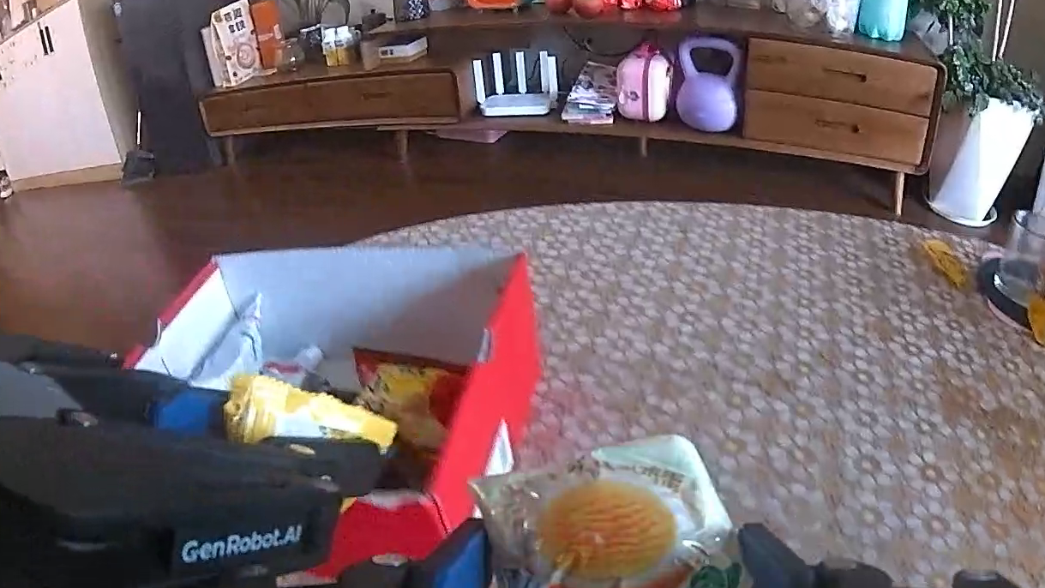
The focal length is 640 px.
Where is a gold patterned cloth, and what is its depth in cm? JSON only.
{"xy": [857, 405], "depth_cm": 46.2}
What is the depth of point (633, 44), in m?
1.736
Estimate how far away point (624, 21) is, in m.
1.508
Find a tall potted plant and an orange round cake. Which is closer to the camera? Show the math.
Tall potted plant: at (996, 104), depth ≈ 131.5 cm
Orange round cake: at (605, 529), depth ≈ 13.0 cm
Comparison: 13.0 < 131.5
Closer: orange round cake
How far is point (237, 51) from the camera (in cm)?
180.3
